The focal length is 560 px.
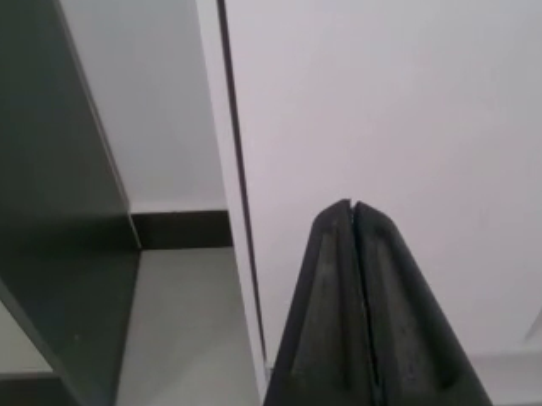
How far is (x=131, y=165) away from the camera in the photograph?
637 millimetres

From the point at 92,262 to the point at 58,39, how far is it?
0.668 feet

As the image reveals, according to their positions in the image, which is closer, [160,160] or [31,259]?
[31,259]

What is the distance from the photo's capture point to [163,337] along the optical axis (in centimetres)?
63.7

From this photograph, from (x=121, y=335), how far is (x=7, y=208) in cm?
26.8

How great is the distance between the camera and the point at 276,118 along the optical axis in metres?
0.28

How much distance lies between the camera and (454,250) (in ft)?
1.19

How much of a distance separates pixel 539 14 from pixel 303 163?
0.13m

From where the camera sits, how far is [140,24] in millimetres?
520

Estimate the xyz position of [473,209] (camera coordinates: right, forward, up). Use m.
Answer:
(0.123, 0.333, -0.004)

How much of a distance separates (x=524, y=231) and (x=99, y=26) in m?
0.40

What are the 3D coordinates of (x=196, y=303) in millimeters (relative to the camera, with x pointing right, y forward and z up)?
(-90, 667, -121)

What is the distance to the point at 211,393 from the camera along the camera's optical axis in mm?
585

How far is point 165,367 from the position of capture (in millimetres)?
609

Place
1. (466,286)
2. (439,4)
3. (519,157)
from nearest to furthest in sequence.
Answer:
(439,4)
(519,157)
(466,286)

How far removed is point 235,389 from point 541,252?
355mm

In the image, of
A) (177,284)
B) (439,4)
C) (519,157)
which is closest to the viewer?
(439,4)

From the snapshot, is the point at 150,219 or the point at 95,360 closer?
the point at 95,360

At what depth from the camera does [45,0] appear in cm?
47.4

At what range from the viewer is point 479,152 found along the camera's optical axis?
0.30m

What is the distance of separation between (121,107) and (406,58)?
1.279ft

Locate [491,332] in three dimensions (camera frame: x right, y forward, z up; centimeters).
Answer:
(18.0, 43.8, -10.6)
